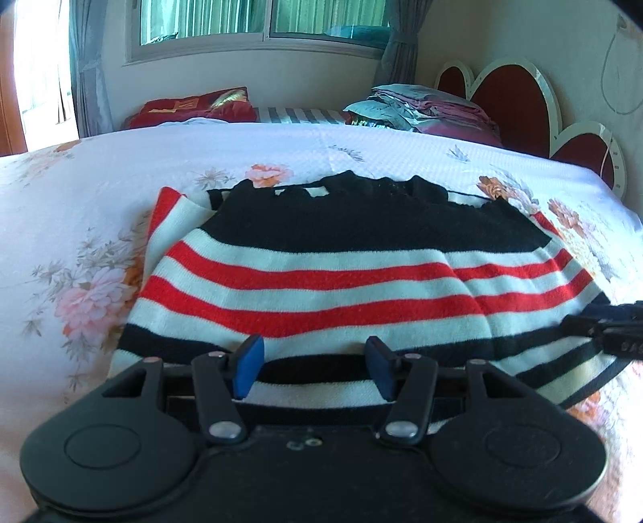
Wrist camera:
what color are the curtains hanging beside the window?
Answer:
The curtains beside the window are grayish blue.
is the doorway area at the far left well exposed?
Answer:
No, it's very bright and mostly washed out.
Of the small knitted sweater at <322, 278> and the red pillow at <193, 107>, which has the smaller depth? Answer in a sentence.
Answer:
The closer one is the small knitted sweater.
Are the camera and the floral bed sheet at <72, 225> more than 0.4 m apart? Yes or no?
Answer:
No.
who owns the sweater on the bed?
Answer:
can't tell from the photo
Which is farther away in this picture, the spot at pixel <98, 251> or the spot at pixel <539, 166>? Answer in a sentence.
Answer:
The spot at pixel <539, 166> is further.
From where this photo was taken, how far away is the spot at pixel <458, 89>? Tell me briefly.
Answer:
1.414 m from the camera.
